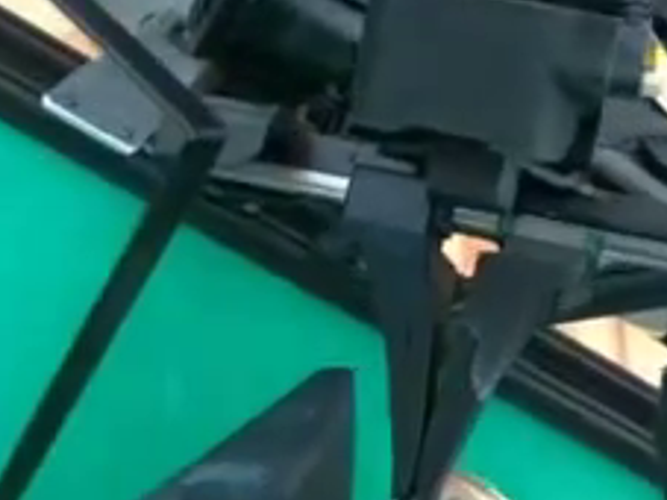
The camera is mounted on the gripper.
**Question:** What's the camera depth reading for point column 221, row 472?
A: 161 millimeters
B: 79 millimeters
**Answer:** B

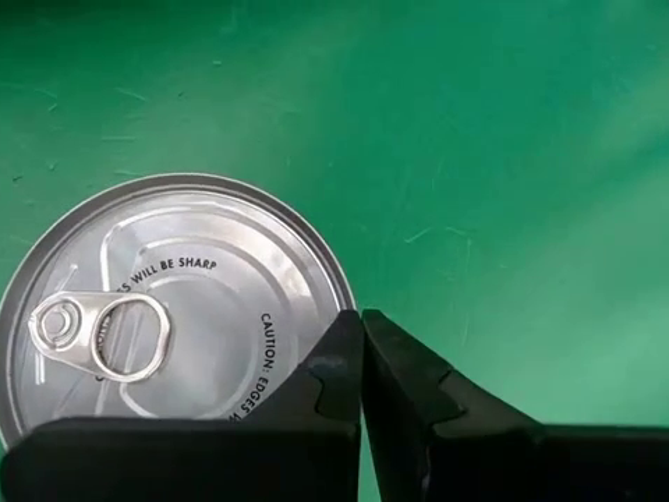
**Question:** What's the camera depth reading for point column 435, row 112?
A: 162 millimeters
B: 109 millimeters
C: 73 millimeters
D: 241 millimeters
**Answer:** D

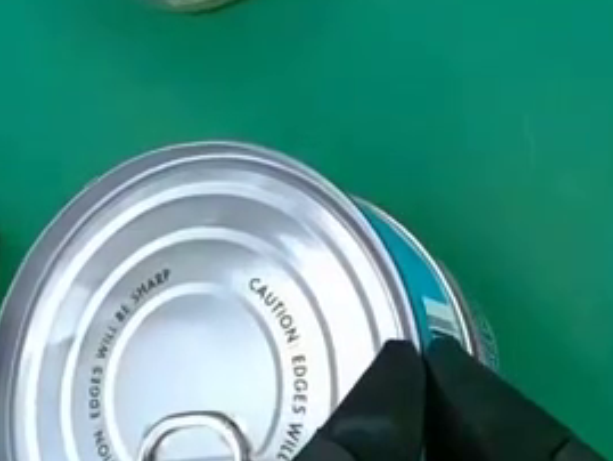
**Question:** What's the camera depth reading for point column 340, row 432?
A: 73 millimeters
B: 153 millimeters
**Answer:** A

